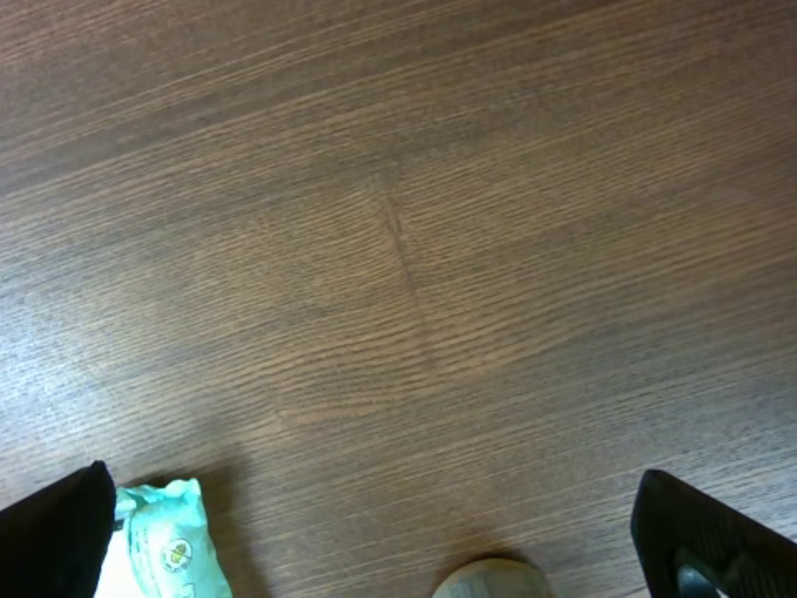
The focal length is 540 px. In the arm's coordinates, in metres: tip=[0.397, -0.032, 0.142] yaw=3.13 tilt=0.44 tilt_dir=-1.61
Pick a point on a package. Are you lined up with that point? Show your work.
Package: at (158, 565)
Where the gripper would land: (370, 378)
Error right in the picture ~ -0.083 m
Error up in the picture ~ -0.071 m
Picture right, in the arm's axes = (cos(yaw), sin(yaw)) = (cos(3.13), sin(3.13)) = (-1.000, 0.012)
Picture up, in the arm's axes = (-sin(yaw), cos(yaw)) = (-0.012, -1.000)
Move = error right * picture right + error up * picture up = -0.083 * (-1.000, 0.012) + (-0.071) * (-0.012, -1.000) = (0.084, 0.070) m
New position = tip + move = (0.397, -0.032) + (0.084, 0.070) = (0.481, 0.038) m
Distance to move = sqrt(0.084**2 + 0.070**2) = 0.109 m
Lined up (within 0.02 m)? 0.109 >= 0.02, so no
